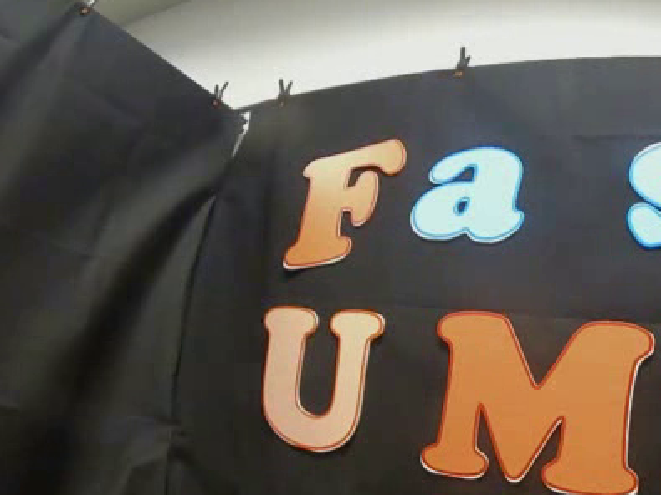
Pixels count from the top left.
the spot at 280,261 compared to the spot at 571,443, nearer:
spot at 571,443
depth of the spot at 658,355 (mm):
661
the spot at 571,443 → the spot at 581,199 length (mm):
472
